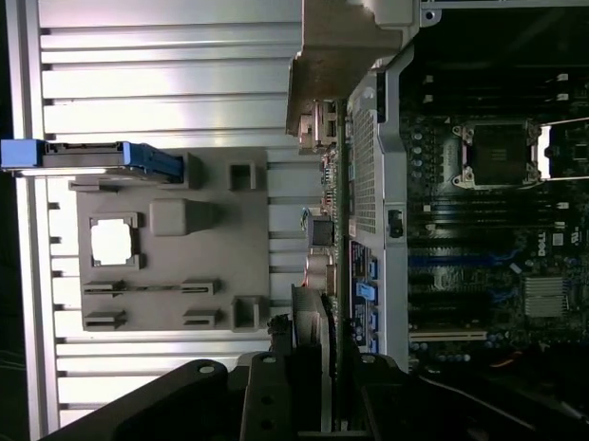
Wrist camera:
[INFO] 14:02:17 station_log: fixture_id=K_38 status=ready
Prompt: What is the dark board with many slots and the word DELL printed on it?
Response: It is a computer motherboard.

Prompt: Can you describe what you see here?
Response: A gripper reaches in over a ribbed metal surface holding a grey fixture with slots, beside an open computer case with a Dell circuit board inside.

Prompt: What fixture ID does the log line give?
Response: The fixture ID is K_38.

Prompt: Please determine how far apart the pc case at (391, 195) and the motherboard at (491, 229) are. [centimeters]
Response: Roughly 21.4 cm in a straight line.

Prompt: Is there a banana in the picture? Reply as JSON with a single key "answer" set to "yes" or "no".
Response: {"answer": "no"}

